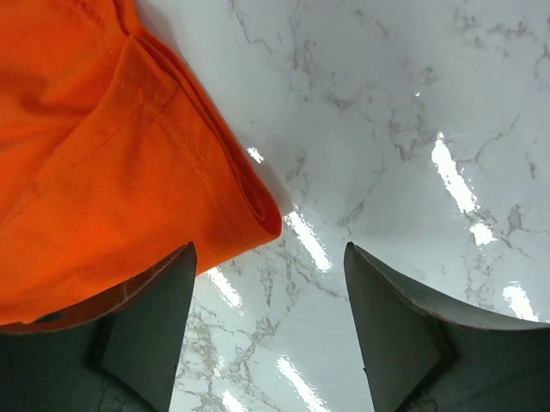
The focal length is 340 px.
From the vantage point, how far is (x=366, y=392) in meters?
0.198

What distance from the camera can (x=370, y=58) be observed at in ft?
0.423

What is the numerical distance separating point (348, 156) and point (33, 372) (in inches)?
4.97

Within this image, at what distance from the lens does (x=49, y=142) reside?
181mm

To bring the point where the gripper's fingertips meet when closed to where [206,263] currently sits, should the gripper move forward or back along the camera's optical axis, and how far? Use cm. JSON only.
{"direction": "forward", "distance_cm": 3.2}

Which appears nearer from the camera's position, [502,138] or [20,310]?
[502,138]

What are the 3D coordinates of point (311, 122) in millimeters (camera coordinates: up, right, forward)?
(36, 16, 144)

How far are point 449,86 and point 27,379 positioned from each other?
0.147m

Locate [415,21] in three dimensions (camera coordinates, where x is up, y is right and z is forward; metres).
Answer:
(0.067, 0.051, 0.121)

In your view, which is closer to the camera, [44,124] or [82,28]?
[82,28]

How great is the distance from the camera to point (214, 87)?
14.9 cm

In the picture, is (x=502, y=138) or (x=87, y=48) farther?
(x=87, y=48)

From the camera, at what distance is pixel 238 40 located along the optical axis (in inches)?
5.47

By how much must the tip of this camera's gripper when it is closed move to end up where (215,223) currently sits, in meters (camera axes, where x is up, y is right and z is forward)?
(0.012, -0.028, 0.023)

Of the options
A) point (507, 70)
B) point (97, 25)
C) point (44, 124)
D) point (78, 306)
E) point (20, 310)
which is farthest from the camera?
point (20, 310)

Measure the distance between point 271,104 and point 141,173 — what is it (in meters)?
0.077

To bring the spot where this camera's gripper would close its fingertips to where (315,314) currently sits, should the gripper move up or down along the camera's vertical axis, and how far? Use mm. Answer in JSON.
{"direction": "down", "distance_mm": 39}

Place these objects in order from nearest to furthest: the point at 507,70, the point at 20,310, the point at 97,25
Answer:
the point at 507,70 → the point at 97,25 → the point at 20,310

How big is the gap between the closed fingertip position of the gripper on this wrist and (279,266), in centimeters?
3.1

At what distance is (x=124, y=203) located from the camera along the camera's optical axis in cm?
18.0

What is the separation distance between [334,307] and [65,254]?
167 millimetres

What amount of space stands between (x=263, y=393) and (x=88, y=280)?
0.443 ft

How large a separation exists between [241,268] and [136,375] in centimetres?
10.2

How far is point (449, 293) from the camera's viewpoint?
158 mm

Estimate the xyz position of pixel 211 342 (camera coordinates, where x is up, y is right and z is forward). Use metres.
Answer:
(-0.088, -0.040, 0.216)

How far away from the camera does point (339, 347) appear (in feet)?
0.621

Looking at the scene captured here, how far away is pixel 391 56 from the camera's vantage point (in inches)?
4.99
